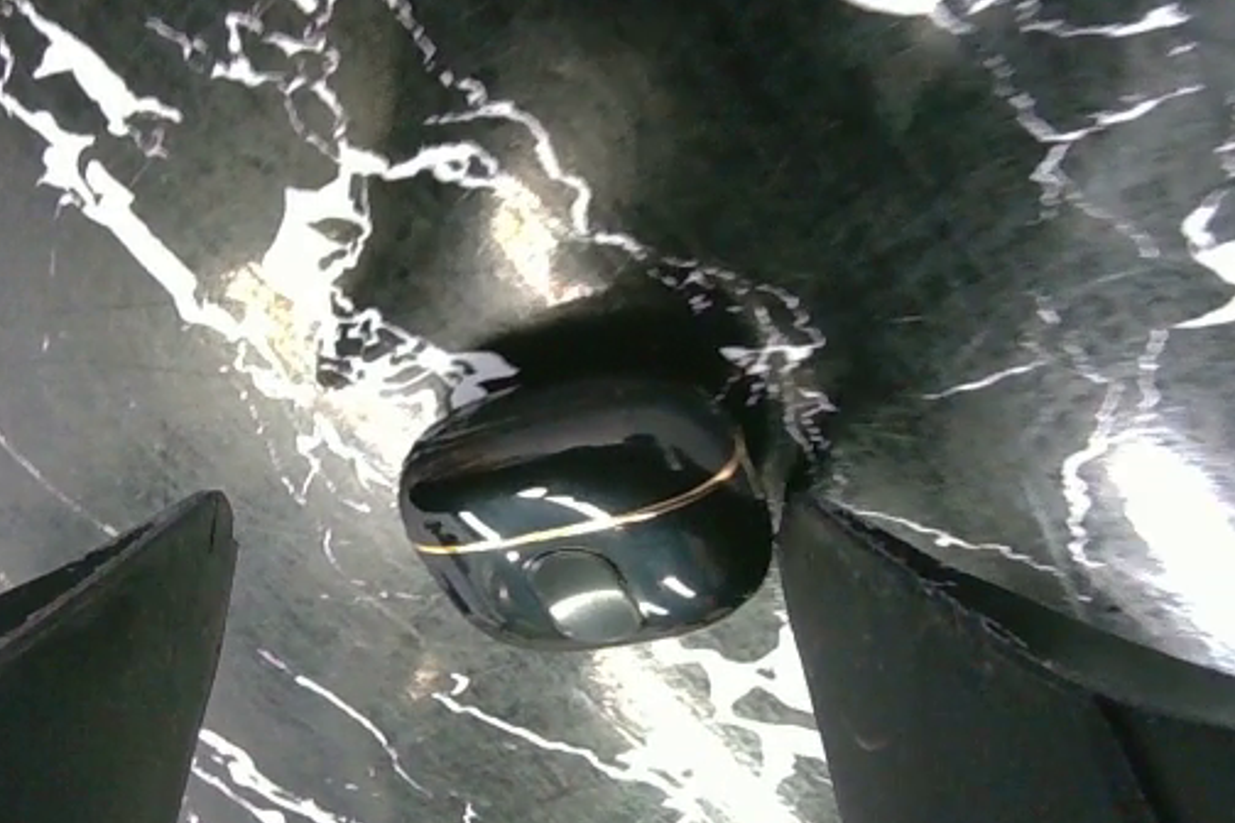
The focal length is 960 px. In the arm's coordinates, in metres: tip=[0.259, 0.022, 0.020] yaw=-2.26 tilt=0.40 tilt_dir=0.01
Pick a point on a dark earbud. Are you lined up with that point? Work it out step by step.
Dark earbud: at (586, 505)
Where the gripper would land: (498, 510)
Gap right in the picture ≈ 0.015 m
Gap up in the picture ≈ 0.013 m
Picture right, in the arm's axes = (cos(yaw), sin(yaw)) = (cos(-2.26), sin(-2.26)) = (-0.636, -0.772)
Picture up, in the arm's axes = (-sin(yaw), cos(yaw)) = (0.772, -0.636)
Move = gap right * picture right + gap up * picture up = 0.015 * (-0.636, -0.772) + 0.013 * (0.772, -0.636) = (0.000, -0.020) m
Target = tip + move = (0.259, 0.022) + (0.000, -0.020) = (0.259, 0.002) m
Length of the move = sqrt(0.000^2 + (-0.020)^2) = 0.02000 m
Lined up (within 0.02 m)? 0.02000 >= 0.02, so no
